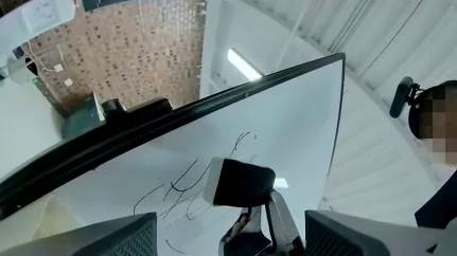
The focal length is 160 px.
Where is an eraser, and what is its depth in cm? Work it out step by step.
Position in the image: (243, 180)
Edge pixels: (235, 206), (244, 162)
Size in the image = sqrt((244 - 235)**2 + (206 - 162)**2) = 45 px
True size ~ 5.1 cm
Distance = focal length * true size / size in the image = 160 * 5.1 / 45 = 18.1 cm
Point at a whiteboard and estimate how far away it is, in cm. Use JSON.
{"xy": [215, 142], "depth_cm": 23.3}
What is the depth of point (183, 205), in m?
0.232
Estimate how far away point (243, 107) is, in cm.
24.4
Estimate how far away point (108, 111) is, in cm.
13.5
